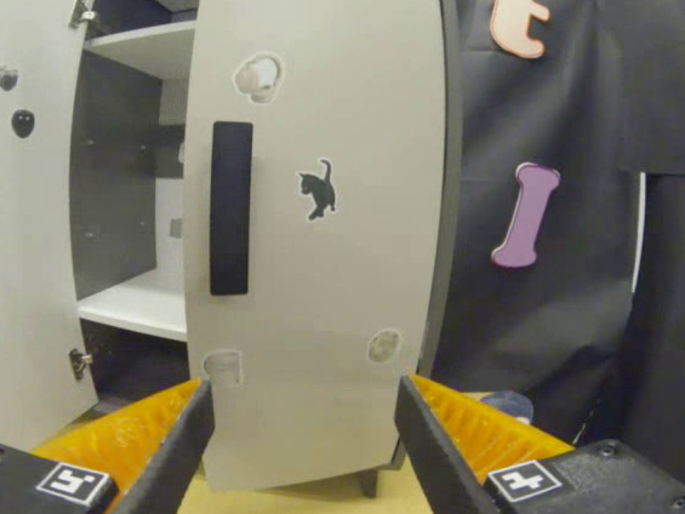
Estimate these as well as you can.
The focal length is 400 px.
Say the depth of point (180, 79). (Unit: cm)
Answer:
62.6 centimeters
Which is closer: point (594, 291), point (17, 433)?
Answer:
Point (17, 433)
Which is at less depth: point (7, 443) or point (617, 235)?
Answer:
Point (7, 443)
